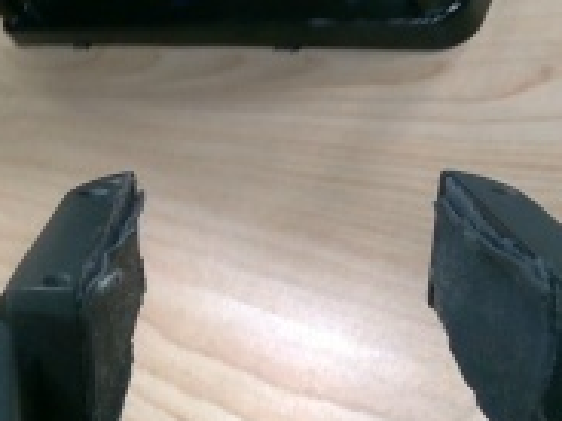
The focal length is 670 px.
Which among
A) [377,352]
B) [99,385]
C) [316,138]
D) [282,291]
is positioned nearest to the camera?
[99,385]

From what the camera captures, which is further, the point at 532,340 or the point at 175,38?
the point at 175,38

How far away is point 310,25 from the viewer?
9.56 inches

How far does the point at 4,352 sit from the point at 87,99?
10.07 inches

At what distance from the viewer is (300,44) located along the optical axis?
251mm

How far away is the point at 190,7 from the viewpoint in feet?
0.926

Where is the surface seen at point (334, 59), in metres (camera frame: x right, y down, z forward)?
(0.019, -0.055, 0.242)

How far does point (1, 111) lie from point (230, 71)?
143 millimetres

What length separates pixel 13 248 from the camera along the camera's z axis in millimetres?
270

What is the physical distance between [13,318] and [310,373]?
0.123 metres

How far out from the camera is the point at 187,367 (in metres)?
0.200

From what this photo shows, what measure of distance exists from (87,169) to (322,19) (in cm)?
11.5

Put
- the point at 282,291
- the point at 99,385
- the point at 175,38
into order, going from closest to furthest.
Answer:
the point at 99,385, the point at 282,291, the point at 175,38

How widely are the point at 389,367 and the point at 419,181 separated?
56mm

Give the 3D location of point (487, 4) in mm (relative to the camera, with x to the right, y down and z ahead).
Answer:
(67, -68, 220)

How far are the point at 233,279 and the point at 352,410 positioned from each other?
59 millimetres

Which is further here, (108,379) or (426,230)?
(426,230)

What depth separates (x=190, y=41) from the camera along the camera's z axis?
0.930 feet

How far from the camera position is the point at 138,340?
0.214 meters

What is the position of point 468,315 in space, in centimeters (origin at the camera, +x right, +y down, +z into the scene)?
(2.6, 1.4, 9.4)

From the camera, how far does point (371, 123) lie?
218 millimetres

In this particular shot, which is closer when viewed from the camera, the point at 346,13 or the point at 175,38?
the point at 346,13

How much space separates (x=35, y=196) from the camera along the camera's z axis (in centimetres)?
28.2
